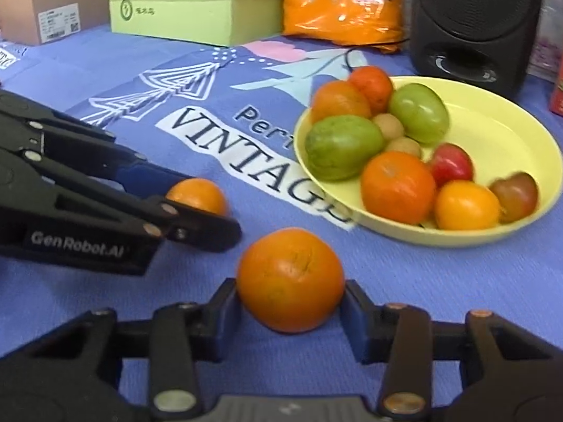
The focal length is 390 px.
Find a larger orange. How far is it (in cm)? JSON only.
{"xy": [291, 279], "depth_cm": 11.7}
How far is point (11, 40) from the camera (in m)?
0.615
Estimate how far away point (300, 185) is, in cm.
23.8
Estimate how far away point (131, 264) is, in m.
0.133
